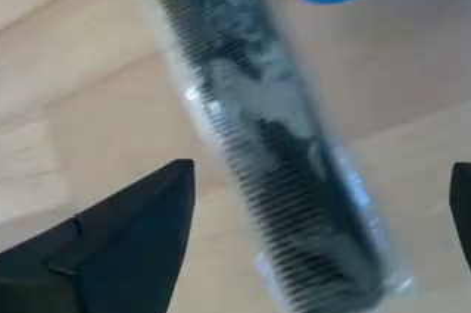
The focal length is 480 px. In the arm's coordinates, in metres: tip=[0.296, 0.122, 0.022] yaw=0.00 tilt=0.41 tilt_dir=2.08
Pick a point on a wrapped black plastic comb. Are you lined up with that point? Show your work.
Wrapped black plastic comb: at (261, 130)
Spot straight below the gripper: (333, 165)
Gap right in the picture ≈ -0.022 m
Gap up in the picture ≈ 0.011 m
Picture right, in the arm's axes = (cos(yaw), sin(yaw)) = (cos(0.00), sin(0.00)) = (1.000, 0.000)
Picture up, in the arm's axes = (-sin(yaw), cos(yaw)) = (0.000, 1.000)
Move = gap right · picture right + gap up · picture up = -0.022 · (1.000, 0.000) + 0.011 · (0.000, 1.000) = (-0.022, 0.011) m
Target = tip + move = (0.296, 0.122) + (-0.022, 0.011) = (0.274, 0.133) m
Distance to move = √((-0.022)² + 0.011²) = 0.025 m
Lined up (within 0.02 m)? 0.025 ≥ 0.02, so no
